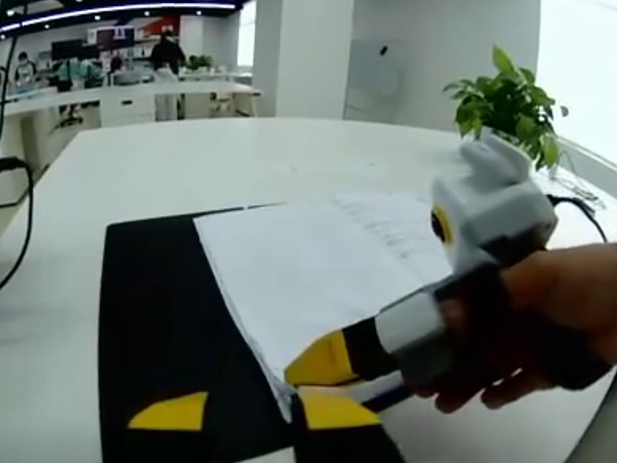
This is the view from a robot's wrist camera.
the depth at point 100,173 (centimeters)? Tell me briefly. From where the picture was taken, point 100,173 is about 52.7 cm away.
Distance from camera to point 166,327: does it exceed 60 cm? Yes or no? No
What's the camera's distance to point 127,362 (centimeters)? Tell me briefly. Point 127,362 is at a depth of 20.1 cm.
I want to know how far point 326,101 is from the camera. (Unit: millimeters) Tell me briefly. Point 326,101 lies at roughly 3051 mm from the camera.
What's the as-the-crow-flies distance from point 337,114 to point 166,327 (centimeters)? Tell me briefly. Between point 337,114 and point 166,327, the distance is 322.3 cm.
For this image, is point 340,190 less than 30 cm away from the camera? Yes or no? No
